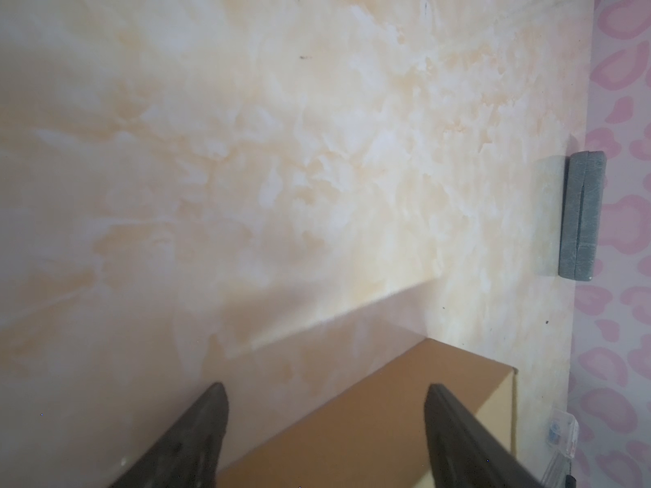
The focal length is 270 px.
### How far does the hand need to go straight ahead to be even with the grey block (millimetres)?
278

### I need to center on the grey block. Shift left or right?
right

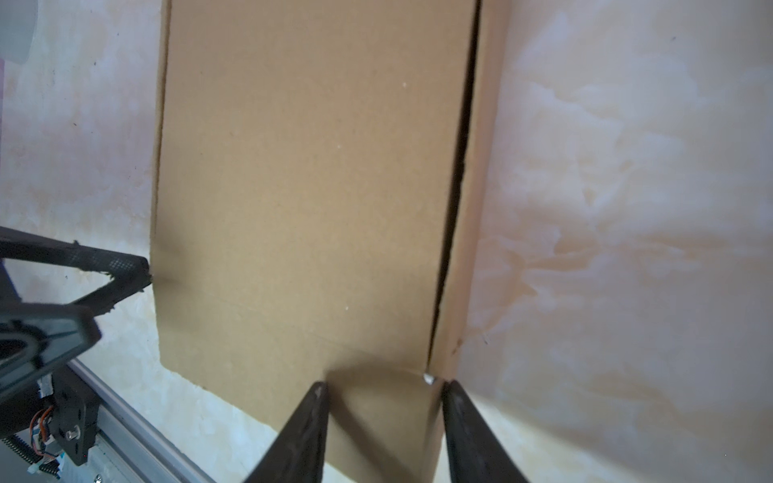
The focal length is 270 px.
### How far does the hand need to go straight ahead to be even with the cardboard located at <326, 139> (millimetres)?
35

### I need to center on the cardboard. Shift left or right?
left

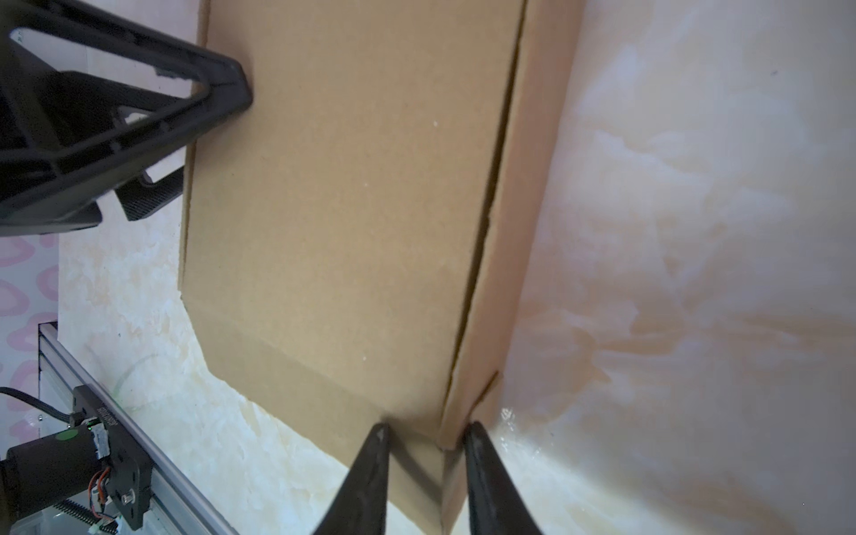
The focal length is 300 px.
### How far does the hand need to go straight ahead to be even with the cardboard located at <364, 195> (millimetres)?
31

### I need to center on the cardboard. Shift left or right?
left

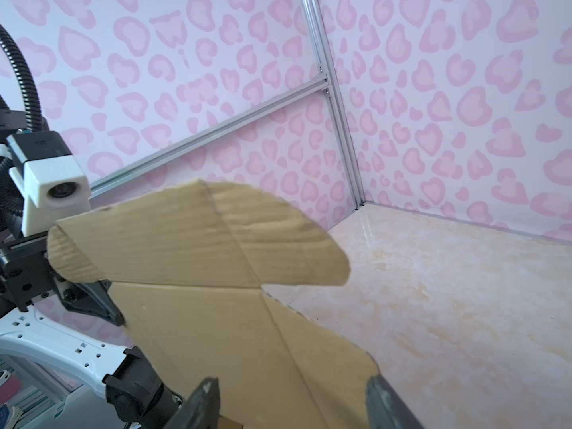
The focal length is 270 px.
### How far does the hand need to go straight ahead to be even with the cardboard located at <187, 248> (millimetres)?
36

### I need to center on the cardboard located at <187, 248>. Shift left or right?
left

